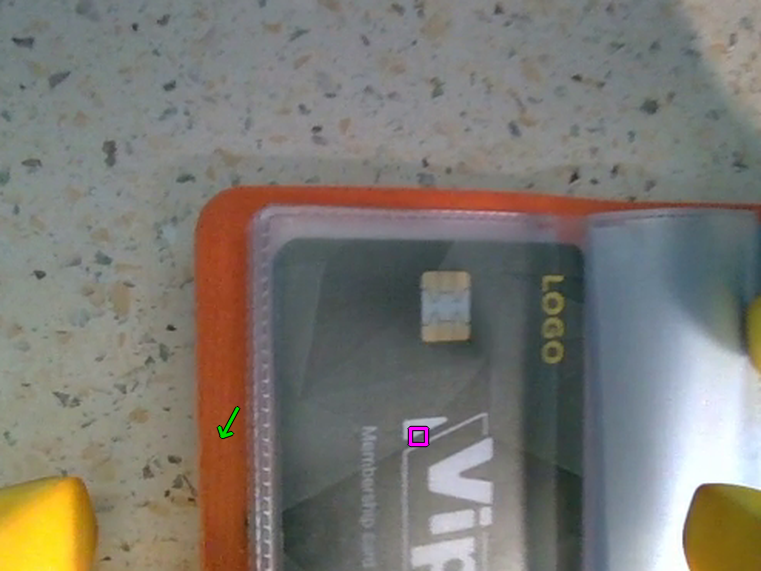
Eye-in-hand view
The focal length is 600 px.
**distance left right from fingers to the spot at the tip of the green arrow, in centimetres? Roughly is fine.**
Left: 3 cm.

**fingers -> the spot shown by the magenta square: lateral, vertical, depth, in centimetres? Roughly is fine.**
Right: 1 cm, up: 1 cm, forward: 1 cm.

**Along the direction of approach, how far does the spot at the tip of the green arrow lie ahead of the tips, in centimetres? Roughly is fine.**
1 cm.

